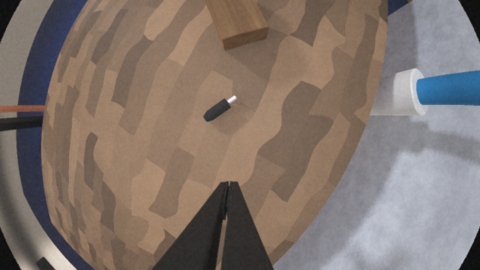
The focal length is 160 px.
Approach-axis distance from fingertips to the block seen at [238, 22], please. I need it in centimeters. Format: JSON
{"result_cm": 4.1}
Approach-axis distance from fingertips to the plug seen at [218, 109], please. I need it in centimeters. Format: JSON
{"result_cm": 5.5}
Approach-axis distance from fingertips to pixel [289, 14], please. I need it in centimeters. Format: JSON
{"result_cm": 7.2}
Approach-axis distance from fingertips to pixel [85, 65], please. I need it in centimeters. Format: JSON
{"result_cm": 7.2}
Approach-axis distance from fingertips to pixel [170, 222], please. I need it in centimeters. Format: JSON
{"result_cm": 6.2}
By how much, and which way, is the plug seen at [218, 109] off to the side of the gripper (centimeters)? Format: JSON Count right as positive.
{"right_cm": -1.5}
